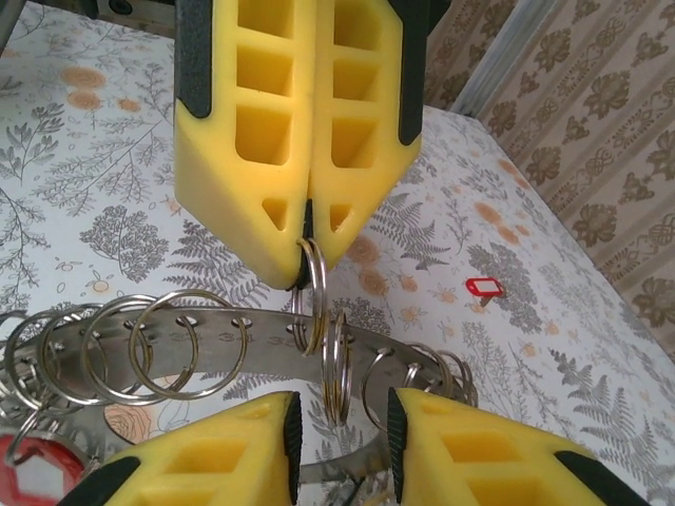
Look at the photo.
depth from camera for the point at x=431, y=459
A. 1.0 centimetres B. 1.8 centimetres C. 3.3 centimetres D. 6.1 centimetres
D. 6.1 centimetres

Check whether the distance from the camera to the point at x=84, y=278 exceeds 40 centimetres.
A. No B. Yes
A. No

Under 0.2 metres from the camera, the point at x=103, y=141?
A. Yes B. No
B. No

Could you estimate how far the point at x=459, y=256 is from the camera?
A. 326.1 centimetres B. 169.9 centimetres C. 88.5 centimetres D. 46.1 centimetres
D. 46.1 centimetres

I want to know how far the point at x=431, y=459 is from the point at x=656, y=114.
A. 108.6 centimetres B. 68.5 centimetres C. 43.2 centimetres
B. 68.5 centimetres

